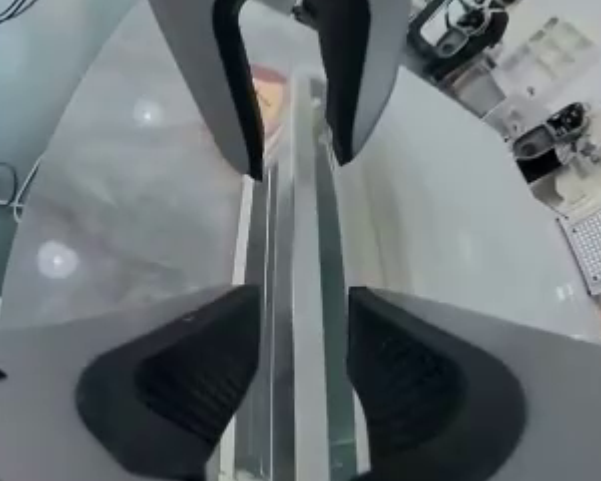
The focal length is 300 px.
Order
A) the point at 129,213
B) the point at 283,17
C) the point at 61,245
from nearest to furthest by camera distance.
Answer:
the point at 61,245 < the point at 129,213 < the point at 283,17

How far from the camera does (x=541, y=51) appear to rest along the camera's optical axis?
2.768 meters

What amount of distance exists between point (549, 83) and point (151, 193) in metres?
4.416

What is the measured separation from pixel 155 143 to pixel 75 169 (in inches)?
4.42

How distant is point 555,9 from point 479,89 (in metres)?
1.629

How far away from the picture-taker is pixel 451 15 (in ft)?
10.351

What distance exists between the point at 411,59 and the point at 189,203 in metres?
4.059

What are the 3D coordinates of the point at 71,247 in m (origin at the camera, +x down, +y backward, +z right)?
(0.022, -0.291, -0.243)

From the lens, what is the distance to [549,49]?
2664mm

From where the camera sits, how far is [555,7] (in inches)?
97.96

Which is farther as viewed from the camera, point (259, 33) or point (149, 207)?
point (259, 33)

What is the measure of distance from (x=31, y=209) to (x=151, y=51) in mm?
339

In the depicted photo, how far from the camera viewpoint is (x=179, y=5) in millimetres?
77

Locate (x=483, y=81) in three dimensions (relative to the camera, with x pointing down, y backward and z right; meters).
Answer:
(-2.109, -3.468, 2.669)

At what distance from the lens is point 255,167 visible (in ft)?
0.402

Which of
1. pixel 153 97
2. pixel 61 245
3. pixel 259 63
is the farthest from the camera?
pixel 259 63

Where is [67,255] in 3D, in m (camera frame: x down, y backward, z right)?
(0.031, -0.286, -0.244)

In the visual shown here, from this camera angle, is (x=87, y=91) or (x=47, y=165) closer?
(x=47, y=165)

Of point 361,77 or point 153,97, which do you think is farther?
point 153,97

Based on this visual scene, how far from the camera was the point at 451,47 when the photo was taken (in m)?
2.945

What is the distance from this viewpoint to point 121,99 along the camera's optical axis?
0.371 meters

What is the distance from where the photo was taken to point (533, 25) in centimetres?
281.0

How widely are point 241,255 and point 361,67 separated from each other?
0.323m
